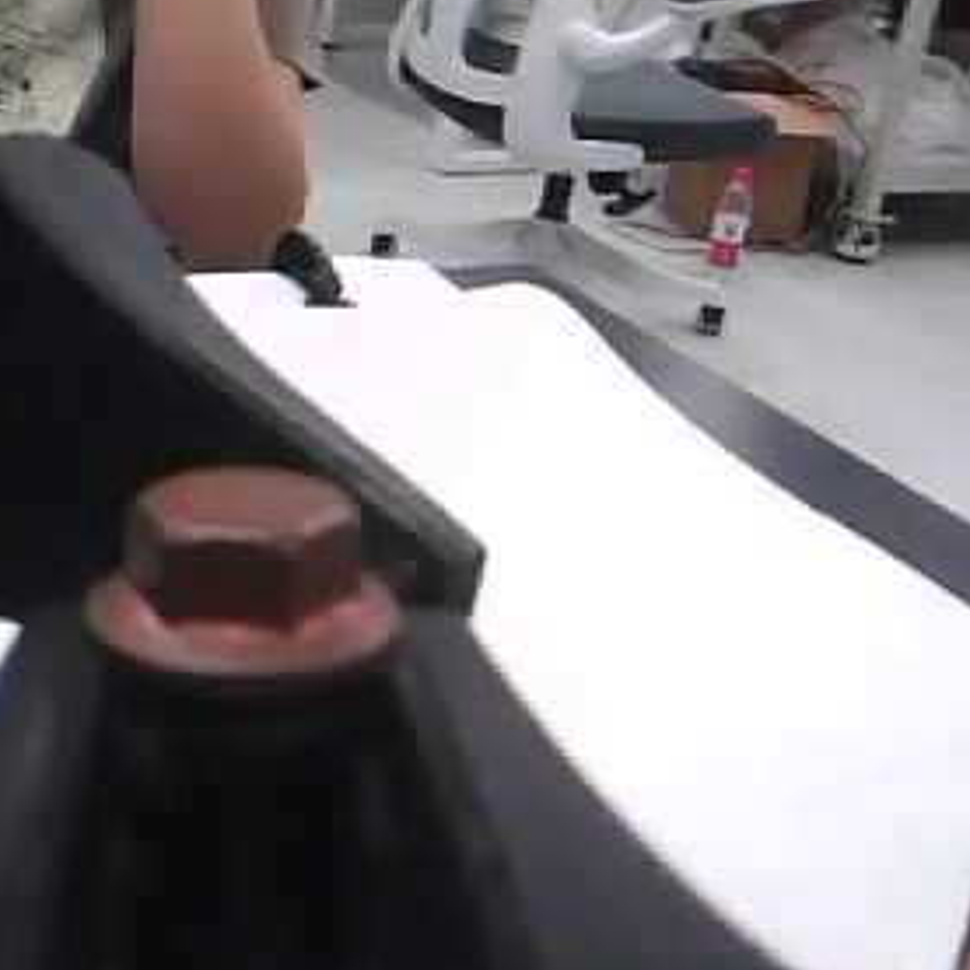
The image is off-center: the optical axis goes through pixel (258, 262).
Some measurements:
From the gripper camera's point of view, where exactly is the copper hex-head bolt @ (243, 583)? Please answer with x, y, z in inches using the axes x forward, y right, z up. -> (4.2, 0.0, -0.8)
